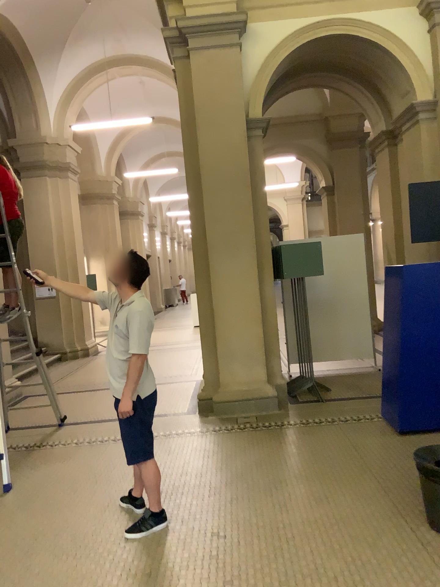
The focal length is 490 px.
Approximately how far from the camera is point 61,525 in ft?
10.3

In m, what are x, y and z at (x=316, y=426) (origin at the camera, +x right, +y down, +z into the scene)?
(0.89, 1.26, 4.58)

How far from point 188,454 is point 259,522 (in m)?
1.33

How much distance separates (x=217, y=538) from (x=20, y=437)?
2.71 m

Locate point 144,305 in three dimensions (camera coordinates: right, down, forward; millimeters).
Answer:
(-453, 78, 2893)

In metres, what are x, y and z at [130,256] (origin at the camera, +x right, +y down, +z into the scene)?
(-0.55, -0.21, 2.97)

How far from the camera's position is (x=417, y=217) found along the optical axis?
432cm

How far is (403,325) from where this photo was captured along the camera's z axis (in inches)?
165

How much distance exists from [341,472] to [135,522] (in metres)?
1.52

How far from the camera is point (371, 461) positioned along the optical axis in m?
3.71

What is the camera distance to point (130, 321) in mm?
2820

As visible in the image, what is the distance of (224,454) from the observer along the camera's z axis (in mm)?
4109

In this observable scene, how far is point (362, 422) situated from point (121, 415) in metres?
2.65

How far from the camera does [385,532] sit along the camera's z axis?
273cm

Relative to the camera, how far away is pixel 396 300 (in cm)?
427

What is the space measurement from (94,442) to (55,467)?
1.87 ft

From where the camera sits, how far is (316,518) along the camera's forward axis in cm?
294
